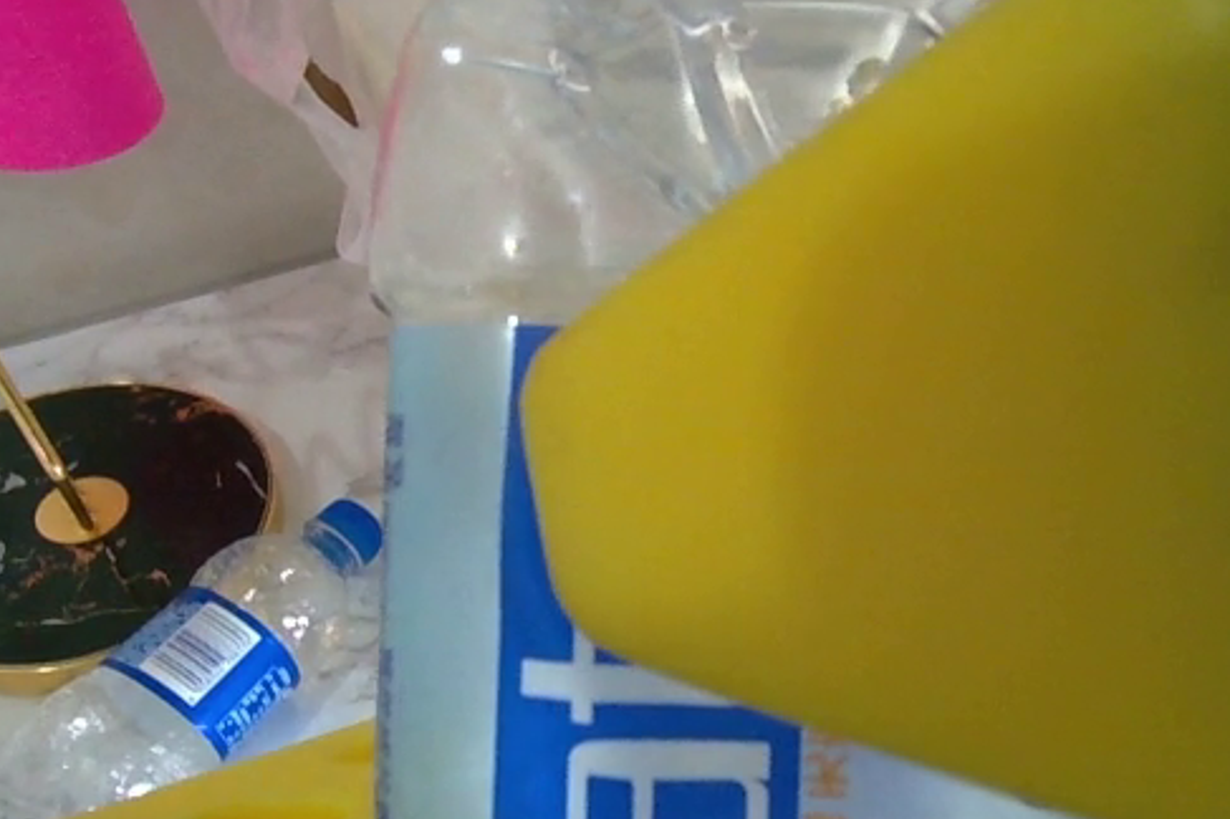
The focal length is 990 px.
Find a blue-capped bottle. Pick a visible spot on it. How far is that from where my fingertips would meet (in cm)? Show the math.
Where the fingertips would meet: at (769, 751), depth ~ 9.5 cm
Blue-capped bottle: at (165, 711), depth ~ 34.7 cm
Ahead = object depth - fingertip depth = 34.7 - 9.5 = 25.2 cm
Right of the fingertips ~ -21.1 cm
Down from the fingertips ~ 6.5 cm
Distance = sqrt(ahead**2 + right**2 + down**2) = sqrt(25.2**2 + (-21.1)**2 + 6.5**2) = 33.5 cm
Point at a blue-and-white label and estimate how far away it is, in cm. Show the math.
Pixel: (203, 655)
Edge pixels: (152, 620), (265, 709)
Apparent size = sqrt((265 - 152)**2 + (709 - 620)**2) = 144 px
Physical size ~ 5.2 cm
Depth = focal length * physical size / apparent size = 990 * 5.2 / 144 = 35.8 cm
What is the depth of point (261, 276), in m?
0.572
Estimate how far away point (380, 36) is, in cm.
28.6
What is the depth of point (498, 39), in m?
0.067
